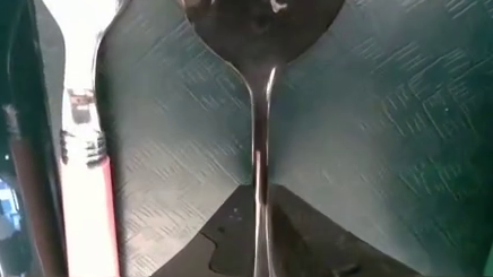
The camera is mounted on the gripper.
Nudging the pink-handled fork seen at (89, 191) sideways with fingers on its right side in the camera's view: away from the gripper or toward the gripper?
Answer: away from the gripper
From which side should air be blown at the pink-handled fork seen at (89, 191) to move it away from the photo's middle, left or right?
Answer: right
